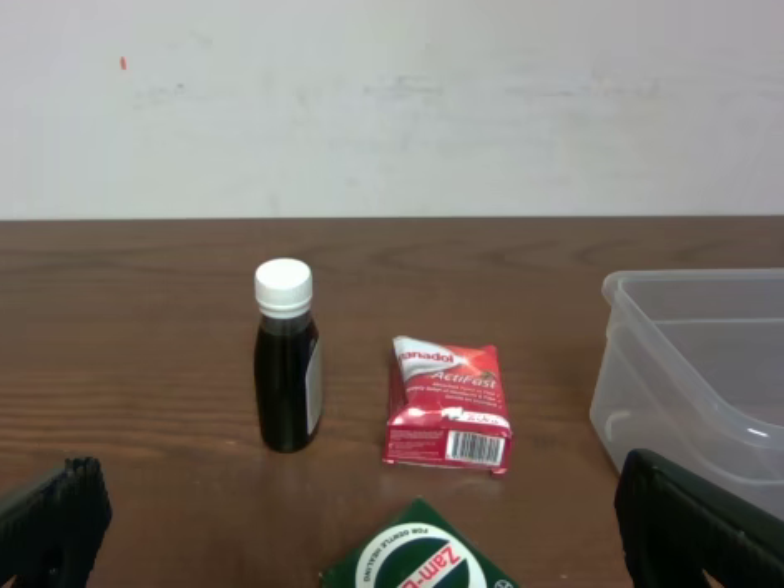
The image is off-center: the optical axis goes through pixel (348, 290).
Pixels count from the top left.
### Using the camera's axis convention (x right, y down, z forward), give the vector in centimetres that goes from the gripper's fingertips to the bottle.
(-3.2, 1.5, 19.8)

